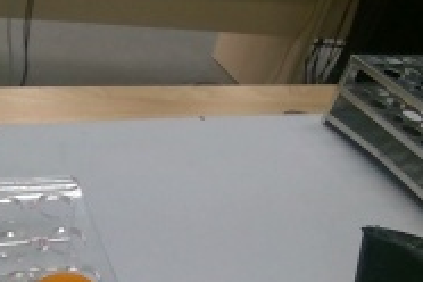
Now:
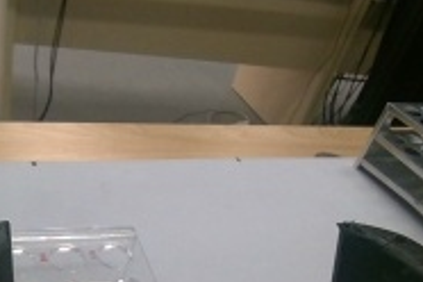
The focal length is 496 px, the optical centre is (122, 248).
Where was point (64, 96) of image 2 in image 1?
[42, 71]
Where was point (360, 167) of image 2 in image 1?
[326, 122]
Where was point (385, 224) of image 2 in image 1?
[350, 177]
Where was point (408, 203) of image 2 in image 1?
[374, 157]
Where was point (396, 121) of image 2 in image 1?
[361, 74]
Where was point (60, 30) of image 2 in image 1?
[32, 1]
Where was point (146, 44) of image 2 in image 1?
[122, 13]
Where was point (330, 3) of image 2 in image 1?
out of view
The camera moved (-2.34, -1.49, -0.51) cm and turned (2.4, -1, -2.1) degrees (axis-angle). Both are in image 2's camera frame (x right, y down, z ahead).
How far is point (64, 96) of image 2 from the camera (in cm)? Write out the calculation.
In image 1: (42, 71)
Lens distortion: small
With the camera's turn undone = (42, 71) rotated by (-2.4, 1, 2.1) degrees = (58, 92)
Disparity in x = 58 - 64 = -6 px, too small to triangulate
Depth ~ 200.7 cm
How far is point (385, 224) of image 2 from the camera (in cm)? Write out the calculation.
In image 1: (350, 177)
Lens distortion: small
With the camera's turn undone = (350, 177) rotated by (-2.4, 1, 2.1) degrees = (362, 206)
Disparity in x = 362 - 385 = -23 px
Pixels from centre = 362 - 122 = 240 px
Depth = (focal length * move right - pixels from centre * move ahead) / disparity = (496 * (-2.34) - 240 * (-0.51)) / (-23) = (-1160.64 - (-122.4)) / (-23) = -1038.24 / (-23) = 45.1 cm
